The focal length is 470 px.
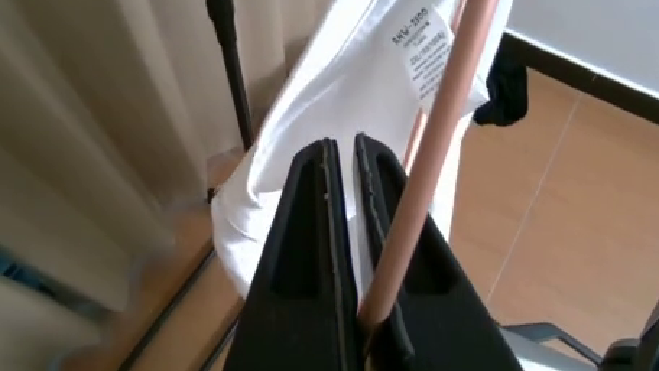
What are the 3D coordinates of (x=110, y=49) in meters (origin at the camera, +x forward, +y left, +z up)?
(0.700, 0.339, 0.211)

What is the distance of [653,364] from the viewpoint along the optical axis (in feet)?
1.10

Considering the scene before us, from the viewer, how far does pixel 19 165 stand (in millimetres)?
709

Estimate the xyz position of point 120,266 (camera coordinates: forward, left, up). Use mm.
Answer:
(1137, 519, -200)

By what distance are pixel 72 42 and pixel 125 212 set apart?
0.45 meters

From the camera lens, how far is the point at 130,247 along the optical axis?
45.01 inches

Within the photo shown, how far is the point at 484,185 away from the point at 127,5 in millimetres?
1092

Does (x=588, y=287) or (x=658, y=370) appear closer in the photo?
(x=658, y=370)

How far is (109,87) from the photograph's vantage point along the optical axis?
752 millimetres

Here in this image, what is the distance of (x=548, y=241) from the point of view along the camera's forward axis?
1.34 meters

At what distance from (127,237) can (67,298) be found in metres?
0.18

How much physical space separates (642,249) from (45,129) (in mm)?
1481

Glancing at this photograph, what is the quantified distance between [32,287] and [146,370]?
1.267 ft

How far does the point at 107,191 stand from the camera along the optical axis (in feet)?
2.93

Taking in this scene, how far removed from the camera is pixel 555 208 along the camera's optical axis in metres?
1.39

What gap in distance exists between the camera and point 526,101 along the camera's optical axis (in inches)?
44.32

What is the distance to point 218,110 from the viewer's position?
1168 millimetres

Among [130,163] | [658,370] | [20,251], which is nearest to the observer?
[658,370]

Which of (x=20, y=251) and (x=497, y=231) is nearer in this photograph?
(x=20, y=251)

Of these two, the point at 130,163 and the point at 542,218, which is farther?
the point at 542,218

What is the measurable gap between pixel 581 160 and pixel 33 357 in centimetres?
157.8

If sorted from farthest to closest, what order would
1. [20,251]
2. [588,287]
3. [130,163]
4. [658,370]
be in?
[588,287]
[130,163]
[20,251]
[658,370]

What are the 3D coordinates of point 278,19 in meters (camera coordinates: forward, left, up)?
(1.078, 0.121, 0.389)
